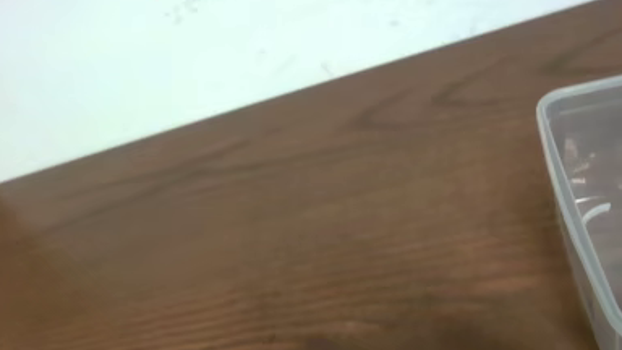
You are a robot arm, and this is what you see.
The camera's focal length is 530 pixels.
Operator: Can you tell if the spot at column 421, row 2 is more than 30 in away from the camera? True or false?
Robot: False.
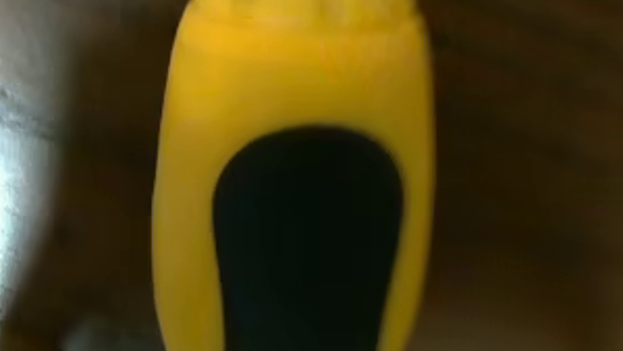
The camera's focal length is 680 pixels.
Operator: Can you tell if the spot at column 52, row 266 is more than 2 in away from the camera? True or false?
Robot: True.
